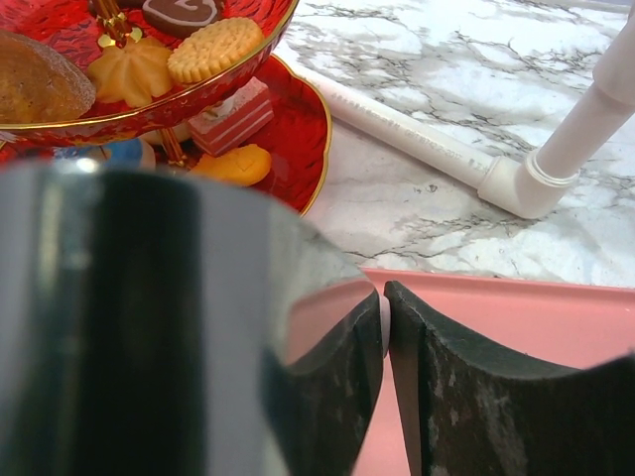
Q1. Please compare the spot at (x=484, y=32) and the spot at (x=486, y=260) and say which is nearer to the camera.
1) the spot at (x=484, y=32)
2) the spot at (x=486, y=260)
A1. 2

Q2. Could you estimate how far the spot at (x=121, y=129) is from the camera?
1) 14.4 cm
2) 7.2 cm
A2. 1

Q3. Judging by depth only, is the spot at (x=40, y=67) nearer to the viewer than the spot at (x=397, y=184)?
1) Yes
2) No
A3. 1

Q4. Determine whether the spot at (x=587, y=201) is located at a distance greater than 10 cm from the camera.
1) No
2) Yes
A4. 2

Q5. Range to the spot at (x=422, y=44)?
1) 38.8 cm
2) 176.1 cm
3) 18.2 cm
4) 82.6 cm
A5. 1

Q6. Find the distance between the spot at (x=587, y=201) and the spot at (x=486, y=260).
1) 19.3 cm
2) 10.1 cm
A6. 2

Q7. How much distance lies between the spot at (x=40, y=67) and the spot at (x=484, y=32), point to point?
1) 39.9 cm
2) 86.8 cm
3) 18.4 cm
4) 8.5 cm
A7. 1

